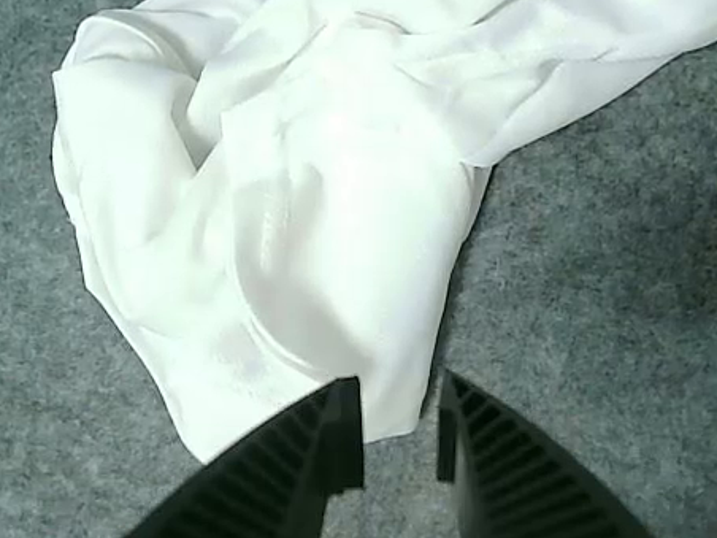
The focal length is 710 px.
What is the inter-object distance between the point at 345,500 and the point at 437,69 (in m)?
0.145

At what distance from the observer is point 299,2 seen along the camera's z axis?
20.8 cm

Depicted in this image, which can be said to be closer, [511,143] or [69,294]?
[511,143]

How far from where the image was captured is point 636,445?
0.733 feet

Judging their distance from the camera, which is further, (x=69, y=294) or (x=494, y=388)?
(x=69, y=294)

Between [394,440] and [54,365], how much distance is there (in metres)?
0.129

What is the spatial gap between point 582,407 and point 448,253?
0.220 feet

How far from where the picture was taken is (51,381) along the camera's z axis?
272mm

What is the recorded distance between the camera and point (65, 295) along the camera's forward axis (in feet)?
0.893

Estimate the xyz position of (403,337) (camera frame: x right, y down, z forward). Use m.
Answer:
(0.014, 0.021, 0.217)

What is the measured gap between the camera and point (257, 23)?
0.718 feet

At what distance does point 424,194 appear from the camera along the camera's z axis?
21.3 cm

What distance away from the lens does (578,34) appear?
0.198m

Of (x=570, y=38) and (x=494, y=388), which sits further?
(x=494, y=388)

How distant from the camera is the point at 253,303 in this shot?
0.200 metres

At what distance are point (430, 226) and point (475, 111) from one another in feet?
0.118

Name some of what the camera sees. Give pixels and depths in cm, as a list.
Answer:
- crumpled white shirt [327,164]: 21.4 cm

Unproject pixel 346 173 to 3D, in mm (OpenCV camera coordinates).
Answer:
(-3, -28, 213)
